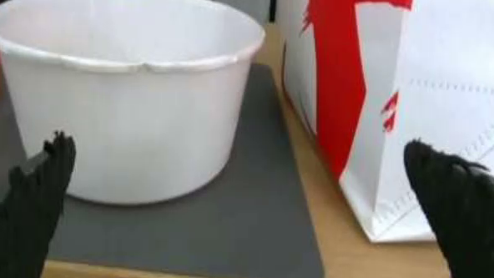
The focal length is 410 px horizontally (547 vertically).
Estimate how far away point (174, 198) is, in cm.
33.4
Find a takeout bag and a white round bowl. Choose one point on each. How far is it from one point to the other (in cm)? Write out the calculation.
Takeout bag: pixel (476, 35), depth ≈ 25.6 cm
White round bowl: pixel (125, 94), depth ≈ 26.6 cm
Gap in the image plane ≈ 22.7 cm
Depth gap = 26.6 − 25.6 = 1.0 cm
Straight-line distance = √(gap in the image plane² + depth gap²) = √(22.7² + 1.0²) = 22.7 cm
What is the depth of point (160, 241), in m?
0.293
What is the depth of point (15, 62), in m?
0.277
